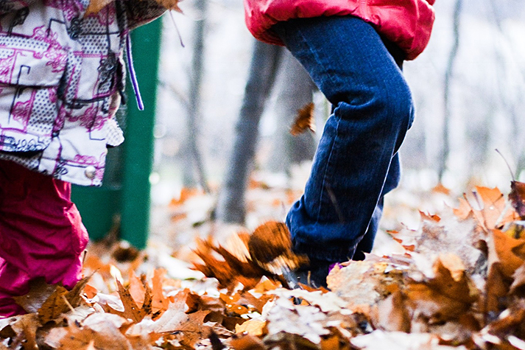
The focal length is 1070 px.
1. If I'm looking through this camera, how far away is the blue jeans? In m, please. No need to be exact.
1.5 m.
2. How far is the purple drawstring cord from where the picture was taken? In m, please. No need to be exact.
1.6 m.
3. how far is it the purple drawstring cord at (132, 71) to the blue jeans at (348, 135)
In m, please. No need to be exact.
0.3 m.
4. What's the depth of the spot at pixel (498, 275) in this frame? In m, please. No need to be exact.
1.3 m.
5. In this picture, how far from the camera is the spot at pixel (366, 81)? In m, please. No need to be exact.
1.5 m.
6. How far off is the spot at pixel (366, 81) from the spot at pixel (498, 275)? In m, please. No need to be exact.
0.4 m.
